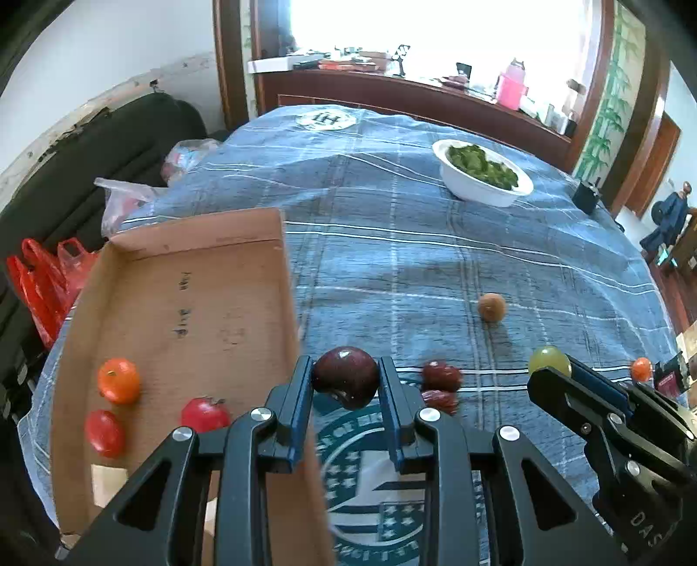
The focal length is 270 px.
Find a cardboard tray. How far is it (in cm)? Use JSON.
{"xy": [192, 299], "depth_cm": 20.2}
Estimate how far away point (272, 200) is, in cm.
28.9
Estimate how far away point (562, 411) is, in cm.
9.2
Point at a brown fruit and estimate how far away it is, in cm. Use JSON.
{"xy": [347, 372], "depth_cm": 10.8}
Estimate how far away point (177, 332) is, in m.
0.182
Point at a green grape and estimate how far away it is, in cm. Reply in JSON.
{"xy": [548, 356], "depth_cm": 11.3}
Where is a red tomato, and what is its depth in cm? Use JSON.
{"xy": [204, 415], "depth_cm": 12.7}
